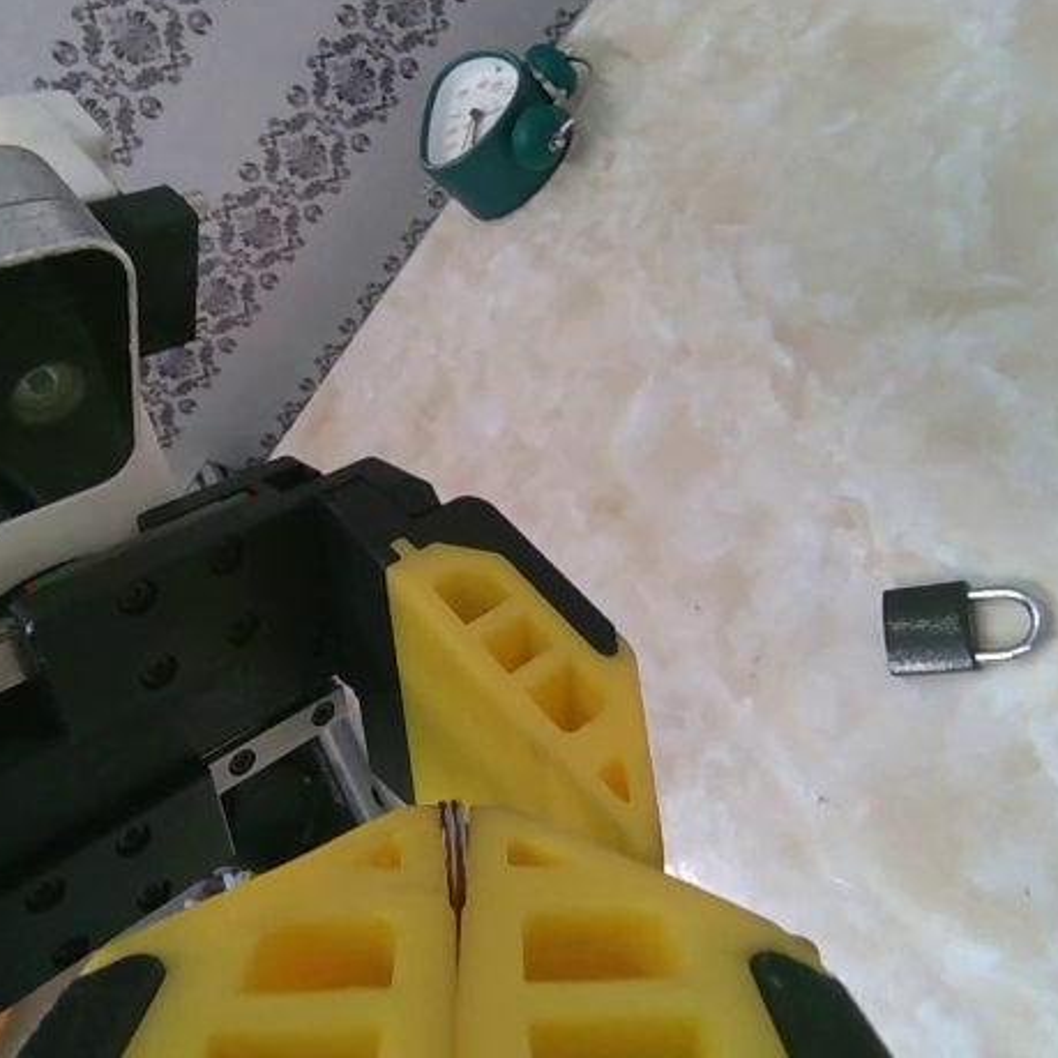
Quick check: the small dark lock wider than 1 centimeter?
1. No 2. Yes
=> 2
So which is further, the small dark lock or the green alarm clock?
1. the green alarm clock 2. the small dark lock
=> 1
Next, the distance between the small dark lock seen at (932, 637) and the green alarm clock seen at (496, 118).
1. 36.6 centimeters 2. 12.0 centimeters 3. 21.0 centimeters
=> 1
